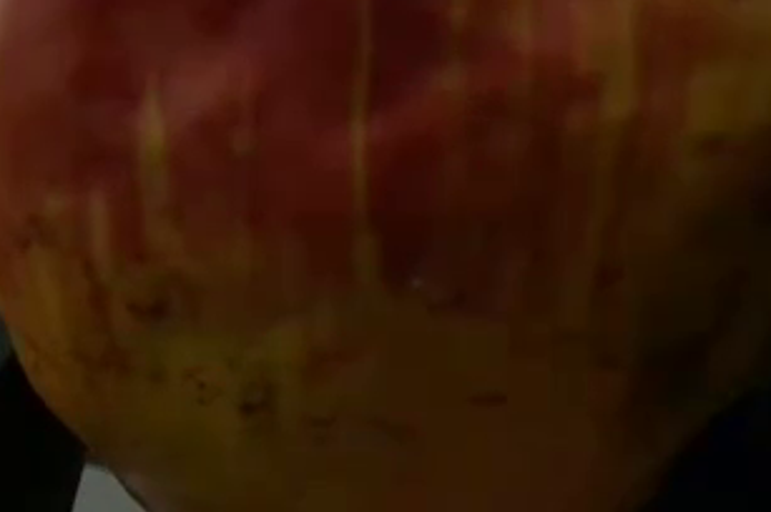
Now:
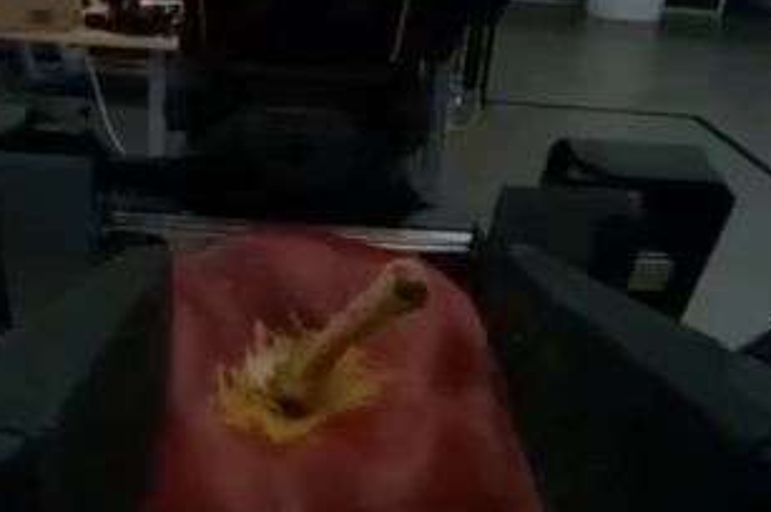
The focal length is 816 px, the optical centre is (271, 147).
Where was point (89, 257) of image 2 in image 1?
moved
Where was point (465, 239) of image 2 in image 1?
moved
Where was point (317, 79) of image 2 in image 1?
moved
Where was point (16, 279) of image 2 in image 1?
moved
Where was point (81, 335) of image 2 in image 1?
on the gripper
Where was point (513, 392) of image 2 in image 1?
on the gripper
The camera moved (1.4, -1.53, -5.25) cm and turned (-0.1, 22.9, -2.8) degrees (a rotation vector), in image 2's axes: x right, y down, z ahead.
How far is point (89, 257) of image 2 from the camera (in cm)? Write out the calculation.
Same point in image 1: it moved, so can't triangulate
Depth by eye ~ 15.8 cm
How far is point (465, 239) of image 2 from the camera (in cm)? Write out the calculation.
Same point in image 1: it moved, so can't triangulate
Depth by eye ~ 16.8 cm
